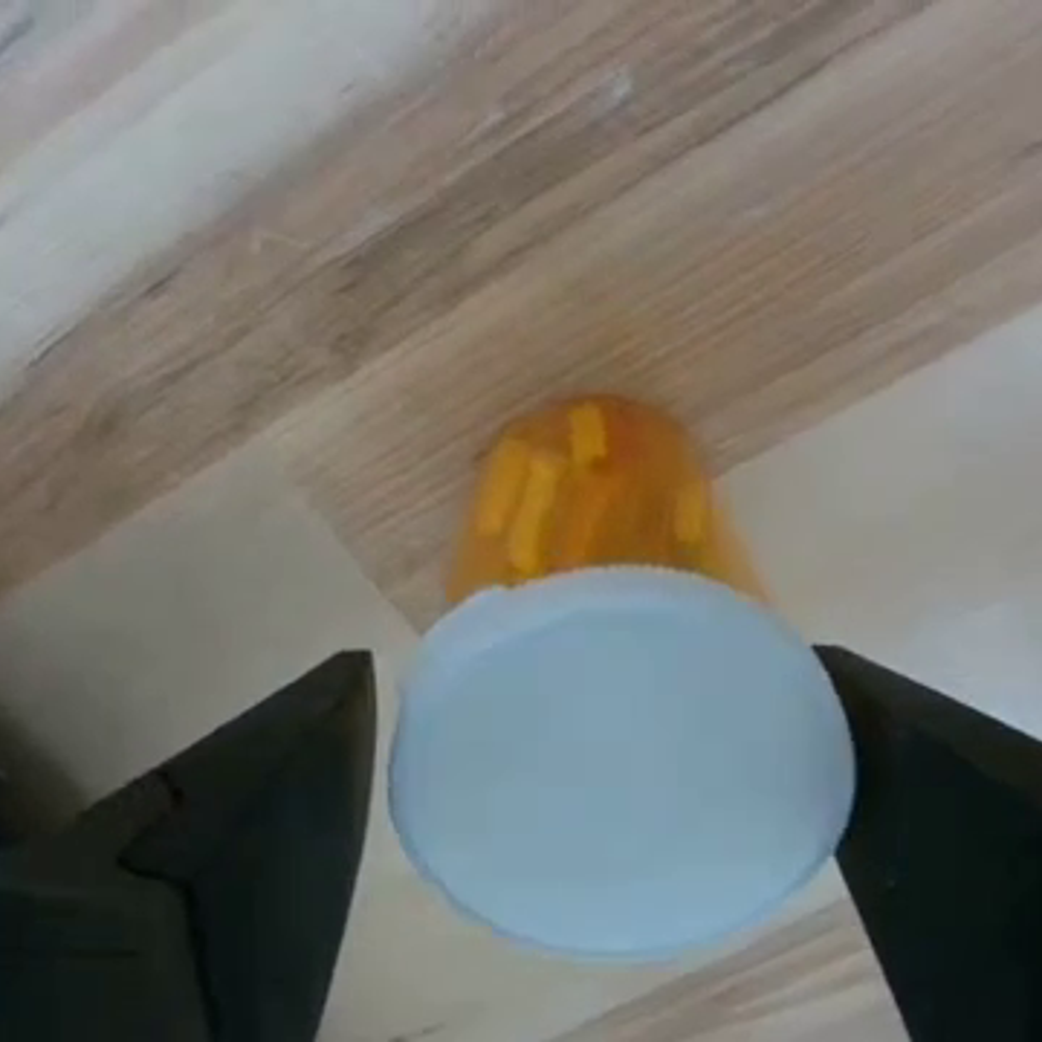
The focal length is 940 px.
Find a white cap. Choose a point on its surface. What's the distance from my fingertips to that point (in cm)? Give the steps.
Where the fingertips would meet: pixel (588, 694), depth ≈ 11.0 cm
White cap: pixel (623, 754), depth ≈ 8.5 cm
Ahead = object depth - fingertip depth = 8.5 - 11.0 = -2.5 cm
Right of the fingertips ≈ 0.1 cm
Down from the fingertips ≈ 0.1 cm
Distance = √(ahead² + right² + down²) = √((-2.5)² + 0.1² + 0.1²) = 2.5 cm
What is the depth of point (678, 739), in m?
0.085
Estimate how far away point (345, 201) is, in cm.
12.5
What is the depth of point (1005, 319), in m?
0.131
